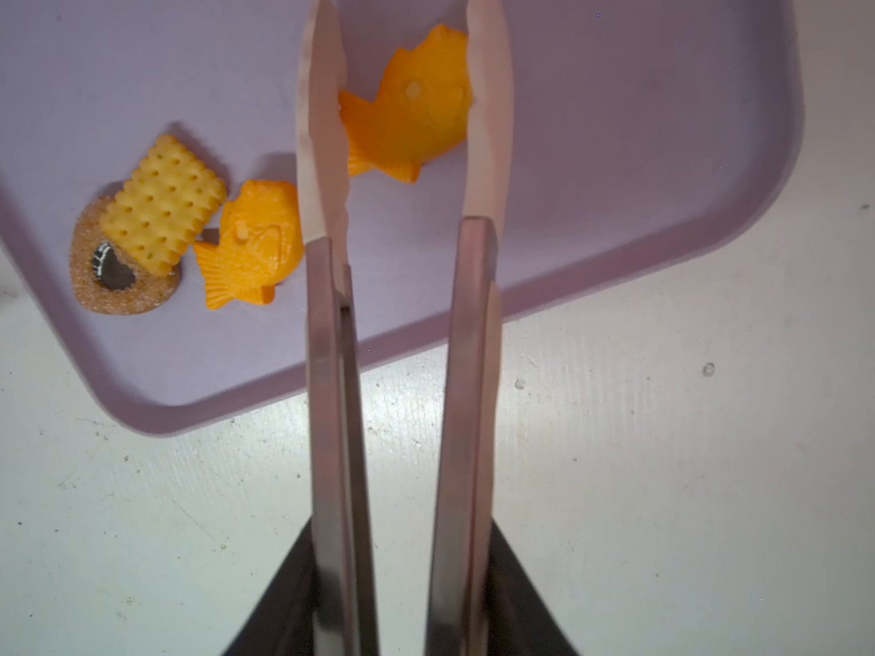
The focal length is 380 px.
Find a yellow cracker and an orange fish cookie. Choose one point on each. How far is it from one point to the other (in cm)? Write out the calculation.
Yellow cracker: pixel (159, 213), depth ≈ 16.4 cm
Orange fish cookie: pixel (412, 126), depth ≈ 14.5 cm
Difference across the image ≈ 11.2 cm
Depth difference = 16.4 - 14.5 = 1.9 cm
Distance = sqrt(difference across the image^2 + depth difference^2) = sqrt(11.2^2 + 1.9^2) = 11.4 cm
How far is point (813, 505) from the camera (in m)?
0.176
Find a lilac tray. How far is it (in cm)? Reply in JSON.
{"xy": [50, 72], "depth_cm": 16.5}
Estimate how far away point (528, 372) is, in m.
0.177
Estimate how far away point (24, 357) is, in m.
0.212
